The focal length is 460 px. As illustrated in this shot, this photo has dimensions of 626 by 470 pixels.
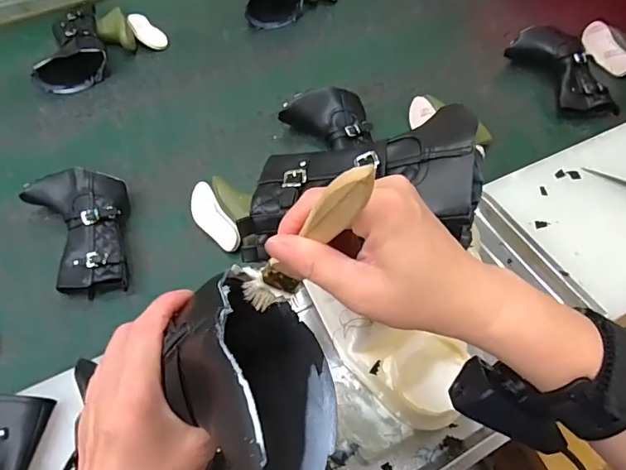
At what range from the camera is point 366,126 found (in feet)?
2.493

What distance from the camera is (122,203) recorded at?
0.711 m

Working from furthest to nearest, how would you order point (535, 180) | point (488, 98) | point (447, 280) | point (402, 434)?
1. point (488, 98)
2. point (535, 180)
3. point (402, 434)
4. point (447, 280)

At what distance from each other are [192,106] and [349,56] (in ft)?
1.097

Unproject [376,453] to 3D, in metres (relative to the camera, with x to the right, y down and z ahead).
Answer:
(0.067, 0.230, 0.488)

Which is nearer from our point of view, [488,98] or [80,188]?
[80,188]

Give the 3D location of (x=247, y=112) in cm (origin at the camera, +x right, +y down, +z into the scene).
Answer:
(-12.1, -22.8, 85.8)

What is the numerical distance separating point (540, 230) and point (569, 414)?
45.6 cm

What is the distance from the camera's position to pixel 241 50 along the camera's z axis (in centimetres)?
97.1

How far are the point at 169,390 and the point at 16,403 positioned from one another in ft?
1.213

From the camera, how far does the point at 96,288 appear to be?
2.134 ft

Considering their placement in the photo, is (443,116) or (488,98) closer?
(443,116)

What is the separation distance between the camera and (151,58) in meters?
0.952

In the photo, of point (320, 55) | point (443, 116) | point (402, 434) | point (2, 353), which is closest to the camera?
point (443, 116)

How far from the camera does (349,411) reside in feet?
1.673

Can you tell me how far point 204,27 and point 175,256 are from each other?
57.9cm

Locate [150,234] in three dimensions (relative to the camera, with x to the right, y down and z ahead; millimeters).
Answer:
(-252, -1, 715)

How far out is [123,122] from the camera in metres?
0.843

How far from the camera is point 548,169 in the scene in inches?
27.82

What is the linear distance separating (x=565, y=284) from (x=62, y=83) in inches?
36.01

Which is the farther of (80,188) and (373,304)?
(80,188)

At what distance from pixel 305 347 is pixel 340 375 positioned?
0.288 m

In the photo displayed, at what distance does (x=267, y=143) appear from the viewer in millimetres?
812
